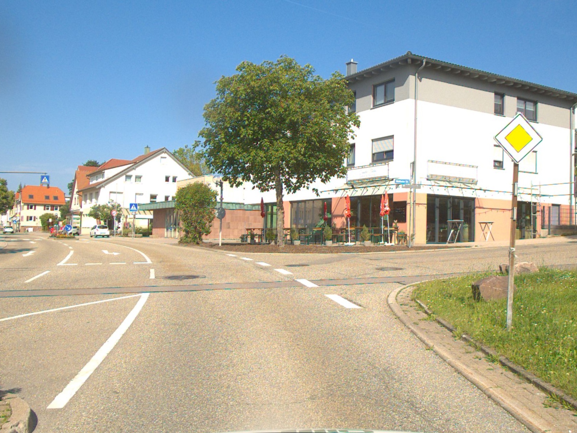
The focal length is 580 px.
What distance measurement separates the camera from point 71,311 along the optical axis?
9.90 metres

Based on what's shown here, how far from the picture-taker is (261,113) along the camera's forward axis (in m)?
25.6

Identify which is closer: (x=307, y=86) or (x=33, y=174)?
(x=307, y=86)

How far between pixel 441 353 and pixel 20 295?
30.7 feet

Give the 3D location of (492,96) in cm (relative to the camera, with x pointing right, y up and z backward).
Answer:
(1132, 636, -3219)

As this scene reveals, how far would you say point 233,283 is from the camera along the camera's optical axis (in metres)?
14.0

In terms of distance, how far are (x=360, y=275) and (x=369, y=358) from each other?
9.13 m

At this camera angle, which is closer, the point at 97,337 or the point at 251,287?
the point at 97,337

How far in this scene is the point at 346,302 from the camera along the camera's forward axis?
35.2 ft

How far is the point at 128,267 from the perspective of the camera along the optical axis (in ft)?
62.6

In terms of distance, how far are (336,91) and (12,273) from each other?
16390mm

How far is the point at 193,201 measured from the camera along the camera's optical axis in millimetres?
34719

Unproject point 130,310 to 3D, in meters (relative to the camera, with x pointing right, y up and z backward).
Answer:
(-2.70, -1.52, -9.96)

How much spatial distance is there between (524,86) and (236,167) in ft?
56.8

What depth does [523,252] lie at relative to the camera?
2105 cm

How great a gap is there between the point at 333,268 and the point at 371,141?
1561 centimetres

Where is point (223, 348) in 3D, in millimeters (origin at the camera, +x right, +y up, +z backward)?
(-777, -1506, -7006)

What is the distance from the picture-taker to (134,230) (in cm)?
7602

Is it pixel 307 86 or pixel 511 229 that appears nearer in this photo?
pixel 307 86

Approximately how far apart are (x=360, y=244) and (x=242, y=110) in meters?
8.82

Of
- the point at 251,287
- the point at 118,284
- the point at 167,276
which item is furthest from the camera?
the point at 167,276

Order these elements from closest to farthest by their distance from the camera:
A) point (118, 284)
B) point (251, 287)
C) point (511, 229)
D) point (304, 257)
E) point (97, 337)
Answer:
point (97, 337) → point (251, 287) → point (118, 284) → point (304, 257) → point (511, 229)

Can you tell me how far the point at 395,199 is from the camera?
2970cm
